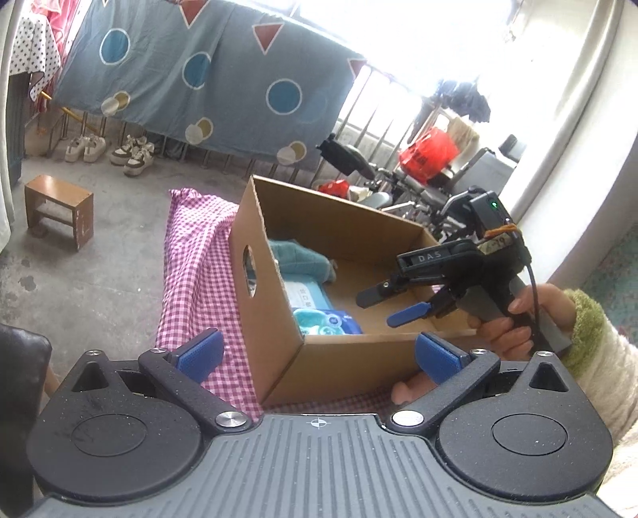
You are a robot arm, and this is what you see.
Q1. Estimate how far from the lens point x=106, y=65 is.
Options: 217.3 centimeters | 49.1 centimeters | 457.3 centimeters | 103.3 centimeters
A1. 103.3 centimeters

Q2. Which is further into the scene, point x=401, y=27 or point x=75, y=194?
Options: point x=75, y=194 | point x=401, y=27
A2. point x=401, y=27

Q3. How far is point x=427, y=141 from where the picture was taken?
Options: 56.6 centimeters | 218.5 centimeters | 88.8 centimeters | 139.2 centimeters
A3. 139.2 centimeters

